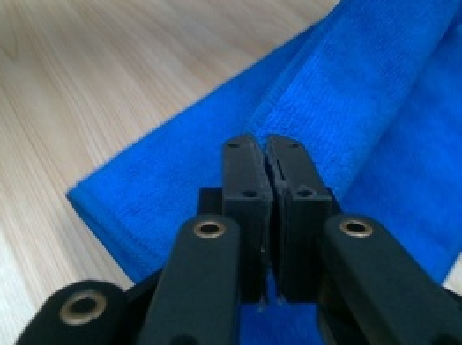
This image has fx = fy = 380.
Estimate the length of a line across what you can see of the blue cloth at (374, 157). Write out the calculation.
True size: about 15.6 cm
Endpoints: (288, 43), (452, 261)
Size in the image = sqrt((452 - 288)^2 + (261 - 43)^2) = 273 px
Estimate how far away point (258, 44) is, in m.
0.257
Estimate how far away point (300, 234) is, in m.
0.076
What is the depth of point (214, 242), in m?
0.065
